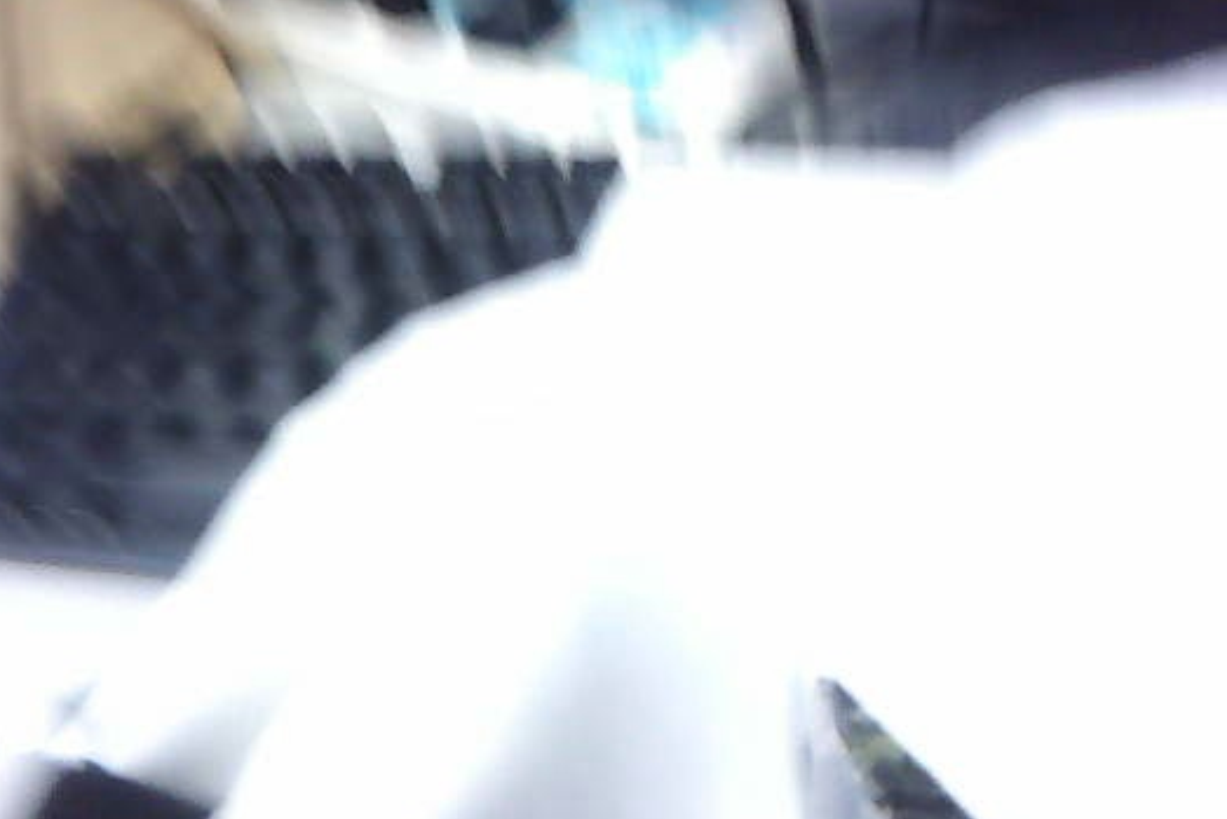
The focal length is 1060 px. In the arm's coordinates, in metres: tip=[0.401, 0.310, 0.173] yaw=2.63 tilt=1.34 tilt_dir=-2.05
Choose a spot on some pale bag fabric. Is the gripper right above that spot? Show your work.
Pale bag fabric: at (852, 489)
Spot straight below the gripper: below the image
Offset right in the image ≈ 0.056 m
Offset up in the image ≈ 0.055 m
Image right, in the arm's axes = (cos(yaw), sin(yaw)) = (cos(2.63), sin(2.63)) = (-0.872, 0.490)
Image up, in the arm's axes = (-sin(yaw), cos(yaw)) = (-0.490, -0.872)
Move = offset right × image right + offset up × image up = 0.056 × (-0.872, 0.490) + 0.055 × (-0.490, -0.872) = (-0.076, -0.021) m
Target = tip + move = (0.401, 0.310) + (-0.076, -0.021) = (0.325, 0.289) m
Distance to move = √((-0.076)² + (-0.021)²) = 0.079 m
Lined up (within 0.02 m)? 0.079 ≥ 0.02, so no
